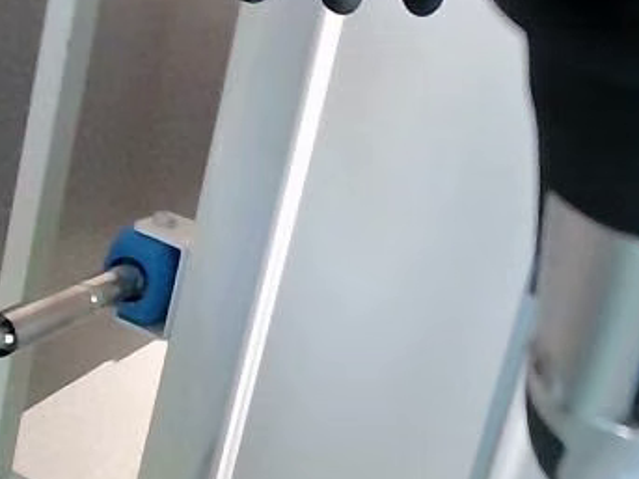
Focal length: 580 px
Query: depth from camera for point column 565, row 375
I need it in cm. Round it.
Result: Somewhere near 8 cm.
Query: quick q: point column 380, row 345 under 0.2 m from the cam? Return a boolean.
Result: False
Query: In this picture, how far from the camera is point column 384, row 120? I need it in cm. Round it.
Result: The depth is 25 cm.
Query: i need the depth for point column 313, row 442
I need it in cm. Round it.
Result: About 27 cm from the camera.
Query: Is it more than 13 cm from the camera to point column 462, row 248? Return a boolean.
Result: True
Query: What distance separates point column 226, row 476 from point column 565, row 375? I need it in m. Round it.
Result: Around 0.24 m, point to point.
